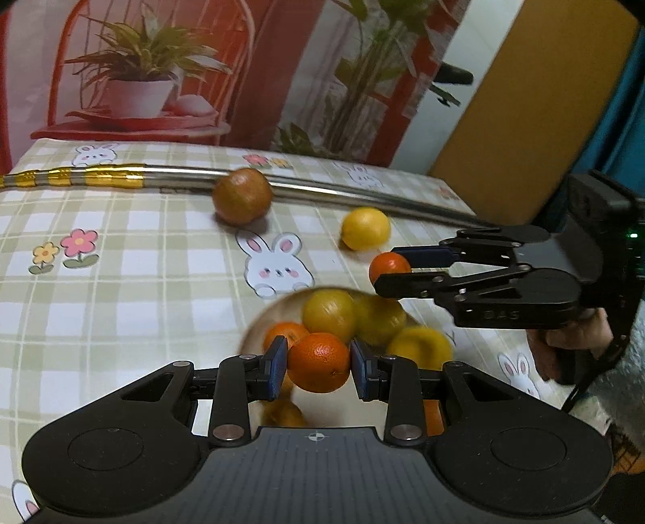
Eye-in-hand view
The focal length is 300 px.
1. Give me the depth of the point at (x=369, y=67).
60.7 centimeters
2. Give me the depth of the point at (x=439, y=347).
22.6 centimeters
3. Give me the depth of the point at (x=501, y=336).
35.8 centimeters
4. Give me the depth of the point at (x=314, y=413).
20.8 centimeters
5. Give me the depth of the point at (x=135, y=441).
5.1 centimeters
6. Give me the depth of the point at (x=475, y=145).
65.1 centimeters
